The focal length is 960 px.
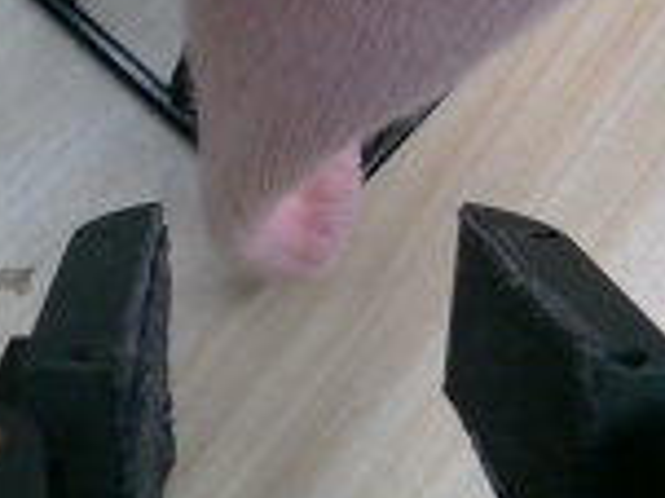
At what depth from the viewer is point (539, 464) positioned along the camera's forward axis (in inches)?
3.42

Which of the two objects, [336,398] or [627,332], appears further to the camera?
[336,398]

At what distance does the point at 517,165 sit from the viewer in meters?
0.176

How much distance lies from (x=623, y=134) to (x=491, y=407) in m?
0.097

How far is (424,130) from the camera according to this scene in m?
0.175

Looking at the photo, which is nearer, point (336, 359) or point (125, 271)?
point (125, 271)

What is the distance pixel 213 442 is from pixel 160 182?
0.046 m

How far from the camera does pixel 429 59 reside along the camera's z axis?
89 mm

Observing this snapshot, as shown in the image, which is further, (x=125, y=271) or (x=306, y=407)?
(x=306, y=407)

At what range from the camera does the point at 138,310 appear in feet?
0.274

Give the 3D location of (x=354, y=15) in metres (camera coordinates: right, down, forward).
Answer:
(0.002, -0.021, 0.085)

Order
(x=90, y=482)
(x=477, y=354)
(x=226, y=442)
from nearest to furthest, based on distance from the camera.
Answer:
(x=90, y=482) → (x=477, y=354) → (x=226, y=442)

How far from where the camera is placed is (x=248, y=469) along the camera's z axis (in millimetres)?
159

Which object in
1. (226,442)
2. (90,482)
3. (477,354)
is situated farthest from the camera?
(226,442)

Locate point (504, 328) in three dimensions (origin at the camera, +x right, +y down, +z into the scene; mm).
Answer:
(16, 8, 95)

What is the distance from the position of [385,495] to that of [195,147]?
0.223 feet

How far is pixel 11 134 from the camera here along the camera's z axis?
0.540ft

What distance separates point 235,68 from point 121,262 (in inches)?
0.96

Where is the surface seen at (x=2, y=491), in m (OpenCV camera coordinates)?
(-0.022, 0.016, 0.063)

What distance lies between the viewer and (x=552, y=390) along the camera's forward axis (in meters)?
0.084

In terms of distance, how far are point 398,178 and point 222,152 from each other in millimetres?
78

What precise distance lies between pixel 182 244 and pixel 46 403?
9.3 centimetres

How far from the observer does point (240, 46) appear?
0.315 feet
